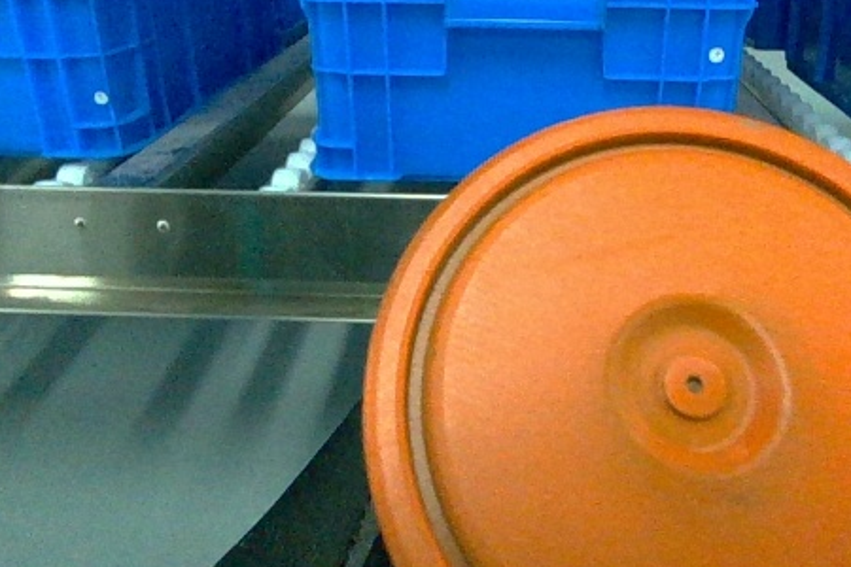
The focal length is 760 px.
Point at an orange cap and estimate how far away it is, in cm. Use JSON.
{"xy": [689, 380], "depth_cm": 7.2}
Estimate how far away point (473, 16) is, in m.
0.492
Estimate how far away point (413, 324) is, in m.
0.069
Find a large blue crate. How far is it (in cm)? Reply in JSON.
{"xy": [466, 34], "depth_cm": 51.0}
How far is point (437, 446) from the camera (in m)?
0.068
